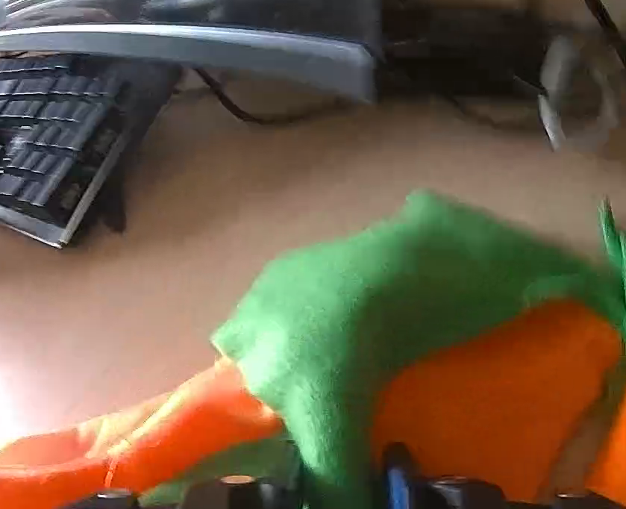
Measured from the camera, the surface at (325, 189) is 11.0 inches away.
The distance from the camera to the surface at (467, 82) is 12.0 inches.
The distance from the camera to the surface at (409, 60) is 12.5 inches.
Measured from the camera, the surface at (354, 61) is 6.2 inches away.
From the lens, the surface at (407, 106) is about 12.8 inches away.
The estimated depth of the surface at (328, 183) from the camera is 11.1 inches.
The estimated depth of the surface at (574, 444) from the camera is 5.5 inches.
